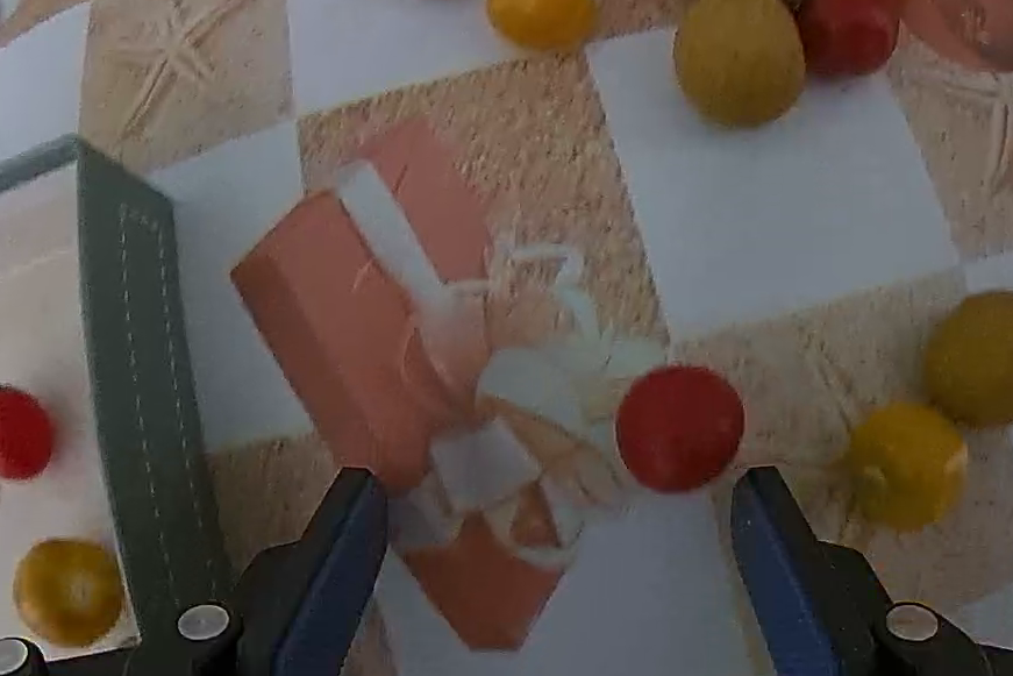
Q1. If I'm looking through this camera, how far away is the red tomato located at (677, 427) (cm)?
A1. 11.3 cm

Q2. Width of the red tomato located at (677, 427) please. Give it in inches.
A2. 0.9 in

